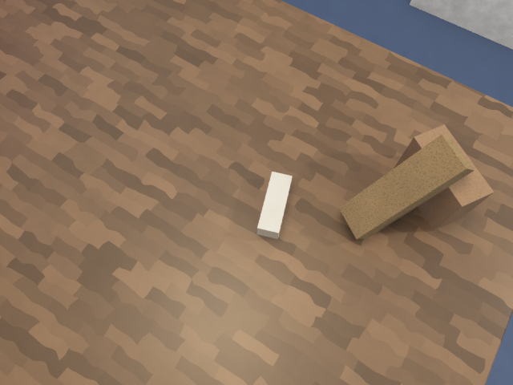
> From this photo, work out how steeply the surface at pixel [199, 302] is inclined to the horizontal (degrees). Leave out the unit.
0
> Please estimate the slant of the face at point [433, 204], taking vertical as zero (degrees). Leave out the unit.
0
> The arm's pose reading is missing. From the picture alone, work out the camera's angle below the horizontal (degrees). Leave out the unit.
66
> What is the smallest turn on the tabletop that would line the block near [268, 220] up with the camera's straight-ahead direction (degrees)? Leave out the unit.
13
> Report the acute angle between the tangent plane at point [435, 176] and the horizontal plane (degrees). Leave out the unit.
45
